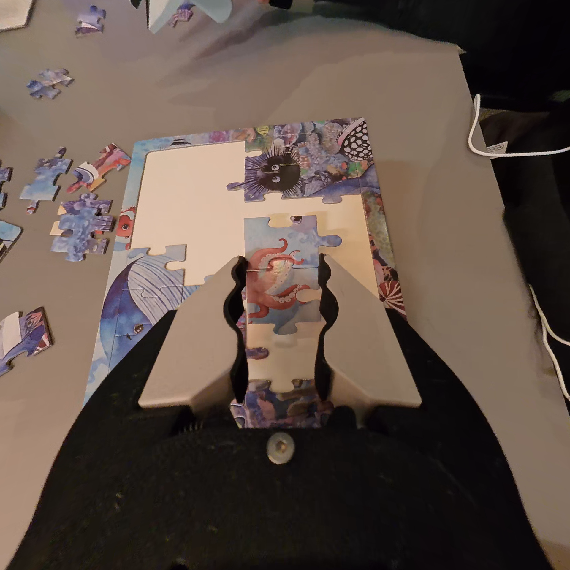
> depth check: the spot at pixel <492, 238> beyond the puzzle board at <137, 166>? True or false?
False.
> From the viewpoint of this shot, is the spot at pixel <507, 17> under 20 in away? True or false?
True.
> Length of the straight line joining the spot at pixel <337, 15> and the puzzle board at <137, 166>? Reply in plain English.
They're about 11.0 in apart.
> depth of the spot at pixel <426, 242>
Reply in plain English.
Its depth is about 6.9 in.
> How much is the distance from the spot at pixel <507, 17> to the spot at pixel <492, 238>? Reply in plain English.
Somewhere around 9.3 in.
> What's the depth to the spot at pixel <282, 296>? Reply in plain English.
Around 6.0 in.
